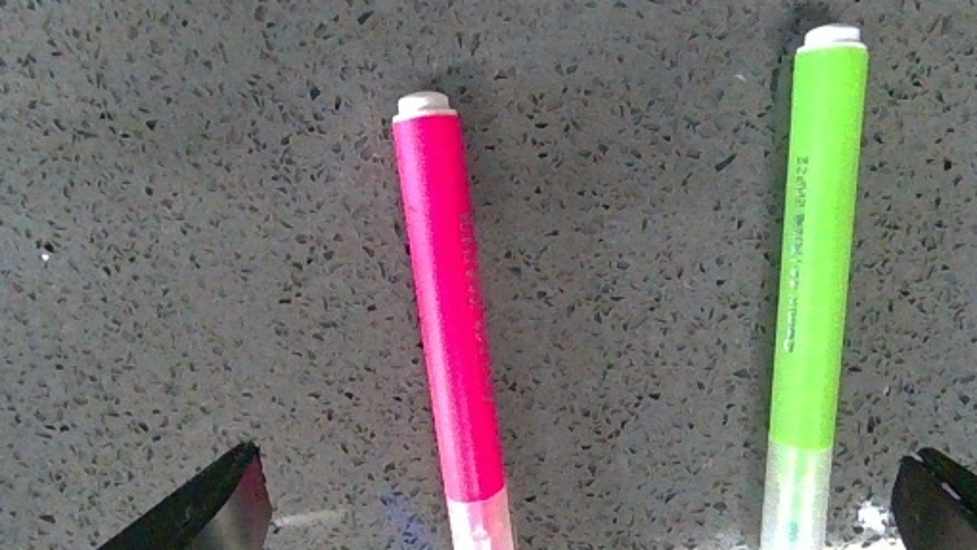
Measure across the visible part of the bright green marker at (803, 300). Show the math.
Actual size: about 1.5 cm
Edge pixels: (778, 299), (845, 304)
Size in pixels = sqrt((845 - 778)^2 + (304 - 299)^2) = 67 px
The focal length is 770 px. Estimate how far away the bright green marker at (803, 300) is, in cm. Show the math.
Distance = focal length * actual size / size in pixels = 770 * 1.5 / 67 = 17.2 cm
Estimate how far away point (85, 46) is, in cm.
18.6
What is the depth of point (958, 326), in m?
0.18
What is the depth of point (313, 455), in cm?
19.8
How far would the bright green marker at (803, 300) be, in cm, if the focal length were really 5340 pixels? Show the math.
Distance = focal length * actual size / size in pixels = 5340 * 1.5 / 67 = 119.6 cm
